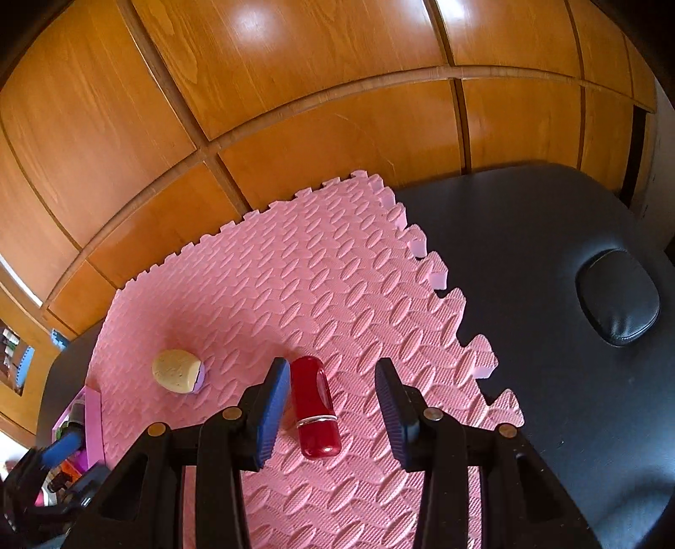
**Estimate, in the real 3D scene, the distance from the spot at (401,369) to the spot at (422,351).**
20mm or so.

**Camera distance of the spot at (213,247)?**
371mm from the camera.

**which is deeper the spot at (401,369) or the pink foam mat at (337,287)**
The pink foam mat at (337,287), by depth.

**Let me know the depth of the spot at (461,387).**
About 152mm.

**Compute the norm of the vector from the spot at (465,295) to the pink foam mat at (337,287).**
Looks like 115mm.

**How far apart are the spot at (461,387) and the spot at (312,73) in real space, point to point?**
Estimated: 388mm.

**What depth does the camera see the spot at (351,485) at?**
It's 133mm away.

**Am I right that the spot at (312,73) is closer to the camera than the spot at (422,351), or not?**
No

